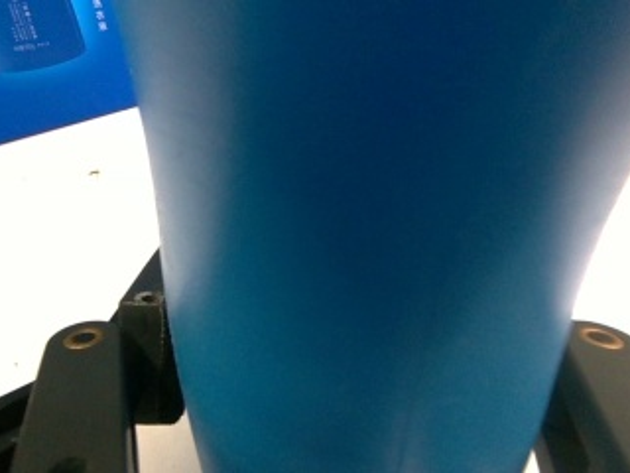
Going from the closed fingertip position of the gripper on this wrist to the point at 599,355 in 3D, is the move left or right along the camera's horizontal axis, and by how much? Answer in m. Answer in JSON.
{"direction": "right", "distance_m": 0.049}

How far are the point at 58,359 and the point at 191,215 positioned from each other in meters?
0.04

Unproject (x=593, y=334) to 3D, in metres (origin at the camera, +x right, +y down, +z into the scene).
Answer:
(0.049, 0.017, 0.081)

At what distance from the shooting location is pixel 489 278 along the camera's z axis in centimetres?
4.9

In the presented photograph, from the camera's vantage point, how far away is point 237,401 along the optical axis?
60mm

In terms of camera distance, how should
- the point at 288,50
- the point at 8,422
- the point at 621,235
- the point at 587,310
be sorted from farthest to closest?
the point at 621,235
the point at 587,310
the point at 8,422
the point at 288,50

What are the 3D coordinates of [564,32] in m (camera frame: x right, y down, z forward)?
(0.021, -0.017, 0.038)

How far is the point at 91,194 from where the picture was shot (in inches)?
9.18

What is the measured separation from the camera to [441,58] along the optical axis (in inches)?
1.47

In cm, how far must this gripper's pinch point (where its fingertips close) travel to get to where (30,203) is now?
19.5

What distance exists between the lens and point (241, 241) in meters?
0.05

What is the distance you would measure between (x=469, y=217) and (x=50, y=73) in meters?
0.33

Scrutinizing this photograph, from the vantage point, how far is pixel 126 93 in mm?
326

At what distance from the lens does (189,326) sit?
2.33 inches

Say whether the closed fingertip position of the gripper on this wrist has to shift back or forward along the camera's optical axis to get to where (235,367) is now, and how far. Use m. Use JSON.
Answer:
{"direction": "back", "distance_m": 0.056}

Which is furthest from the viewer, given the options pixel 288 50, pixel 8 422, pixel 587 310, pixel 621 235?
pixel 621 235

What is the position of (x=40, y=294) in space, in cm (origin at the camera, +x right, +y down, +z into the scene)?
(-11.7, 2.5, 17.1)

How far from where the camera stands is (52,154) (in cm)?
27.0

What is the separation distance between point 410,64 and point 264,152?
0.01 m

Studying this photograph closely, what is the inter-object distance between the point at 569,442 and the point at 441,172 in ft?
0.16

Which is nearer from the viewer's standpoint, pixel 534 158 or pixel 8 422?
pixel 534 158

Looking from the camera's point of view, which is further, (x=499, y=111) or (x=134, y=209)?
(x=134, y=209)

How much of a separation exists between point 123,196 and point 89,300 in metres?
0.08

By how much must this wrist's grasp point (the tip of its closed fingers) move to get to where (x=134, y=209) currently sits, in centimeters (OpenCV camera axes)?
(-9.5, -2.3, 11.0)

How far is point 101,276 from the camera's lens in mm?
181

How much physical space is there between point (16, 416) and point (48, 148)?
0.878 feet

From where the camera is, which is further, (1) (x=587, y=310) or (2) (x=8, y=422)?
(1) (x=587, y=310)
